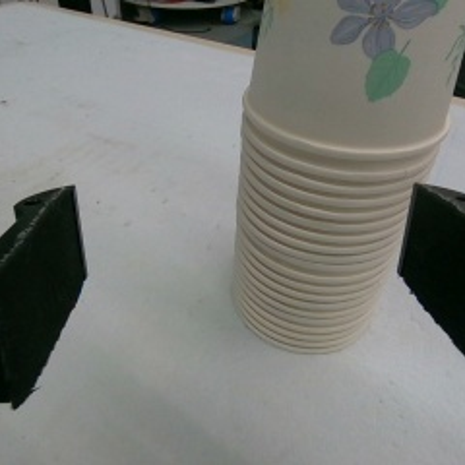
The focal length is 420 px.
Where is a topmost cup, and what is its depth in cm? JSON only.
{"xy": [355, 68], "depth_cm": 11.8}
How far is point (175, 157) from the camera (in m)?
0.324
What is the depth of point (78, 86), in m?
0.425
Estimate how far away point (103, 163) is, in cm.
31.6
